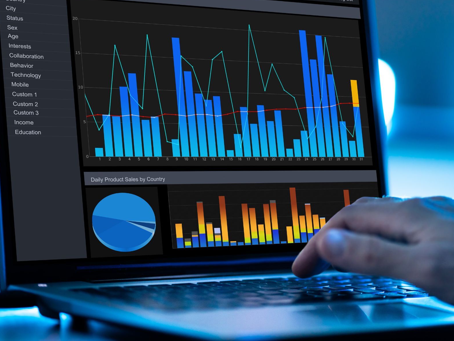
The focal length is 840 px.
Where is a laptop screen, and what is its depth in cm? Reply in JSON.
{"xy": [178, 110], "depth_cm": 68.2}
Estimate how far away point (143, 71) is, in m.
0.68
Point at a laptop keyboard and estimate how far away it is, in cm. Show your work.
Location: (257, 292)
Opposite edges: (72, 290), (426, 292)
Size in pixels = sqrt((426 - 72)^2 + (292 - 290)^2) = 354 px
Real size ≈ 22.9 cm
Depth = focal length * real size / size in pixels = 840 * 22.9 / 354 = 54.3 cm
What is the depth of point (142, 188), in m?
0.65
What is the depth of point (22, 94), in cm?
63.3
